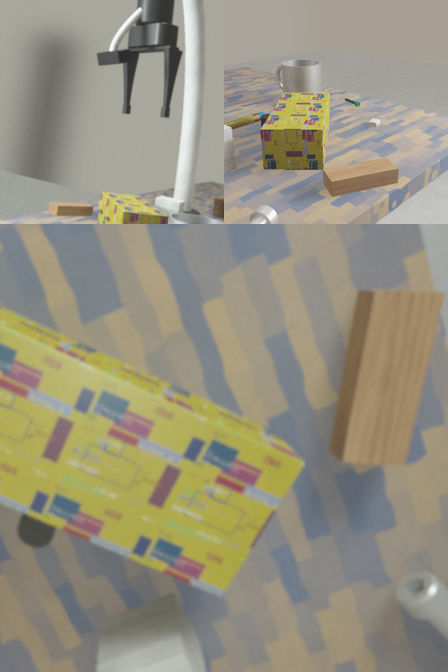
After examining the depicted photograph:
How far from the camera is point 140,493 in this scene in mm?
257

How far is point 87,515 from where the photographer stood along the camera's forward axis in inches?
10.08

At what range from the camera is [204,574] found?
276 mm

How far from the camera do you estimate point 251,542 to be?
0.901 ft

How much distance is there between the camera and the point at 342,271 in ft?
0.99

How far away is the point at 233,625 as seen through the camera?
356mm

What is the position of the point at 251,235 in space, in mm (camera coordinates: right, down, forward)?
(11, -106, 289)

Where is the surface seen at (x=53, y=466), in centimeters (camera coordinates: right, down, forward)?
(-7.9, 0.8, 24.6)

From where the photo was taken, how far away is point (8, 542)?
314 millimetres

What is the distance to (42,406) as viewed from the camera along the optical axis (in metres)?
0.24

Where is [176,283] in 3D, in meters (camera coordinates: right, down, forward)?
(-0.025, -0.085, 0.289)

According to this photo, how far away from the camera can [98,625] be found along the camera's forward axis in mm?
341
